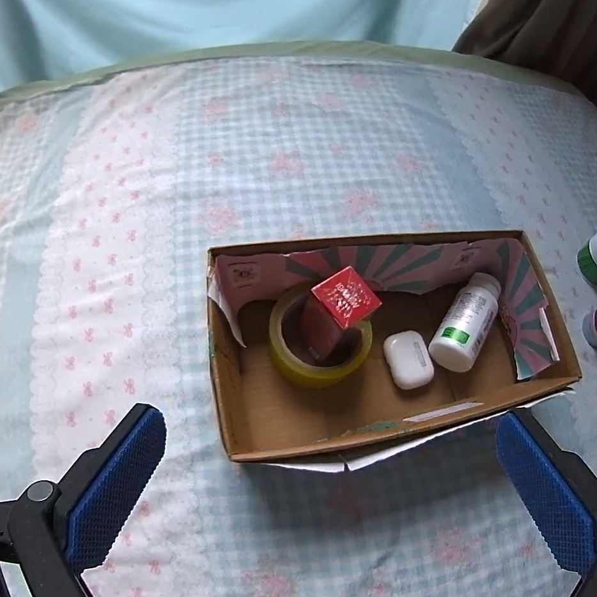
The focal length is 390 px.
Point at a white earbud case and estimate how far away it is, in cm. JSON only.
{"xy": [407, 360], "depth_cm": 38.2}
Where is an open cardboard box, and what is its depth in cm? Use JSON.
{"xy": [395, 449], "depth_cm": 27.0}
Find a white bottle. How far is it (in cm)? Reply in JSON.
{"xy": [465, 321], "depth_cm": 37.6}
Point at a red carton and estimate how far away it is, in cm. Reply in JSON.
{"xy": [342, 305], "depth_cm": 30.3}
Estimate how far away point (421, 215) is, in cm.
48.1
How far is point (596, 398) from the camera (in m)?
0.41
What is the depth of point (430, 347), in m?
0.39
